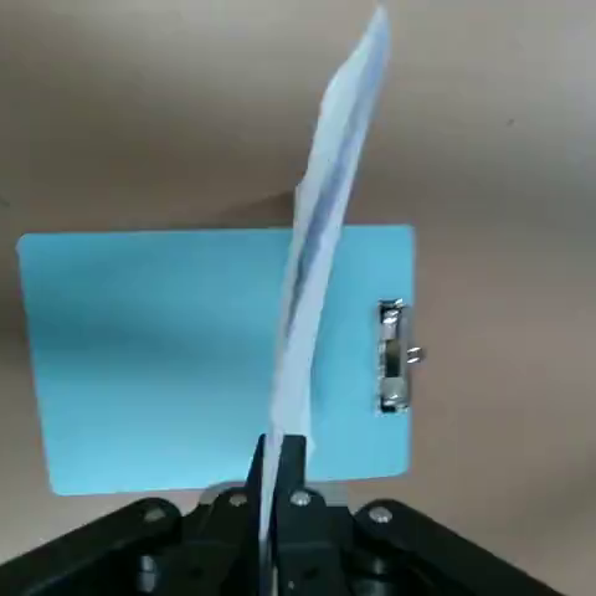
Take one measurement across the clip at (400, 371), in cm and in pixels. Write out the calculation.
Actual span ≈ 9.7 cm
Opposite edges: (400, 299), (400, 410)
Span in the image = 410 − 299 = 111 px
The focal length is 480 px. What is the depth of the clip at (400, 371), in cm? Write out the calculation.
Depth = focal length × actual span / span in the image = 480 × 9.7 / 111 = 41.9 cm
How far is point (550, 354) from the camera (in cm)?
42.4
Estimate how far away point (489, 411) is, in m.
0.429
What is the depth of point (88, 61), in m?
0.343
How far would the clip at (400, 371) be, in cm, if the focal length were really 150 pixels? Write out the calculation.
Depth = focal length × actual span / span in the image = 150 × 9.7 / 111 = 13.1 cm
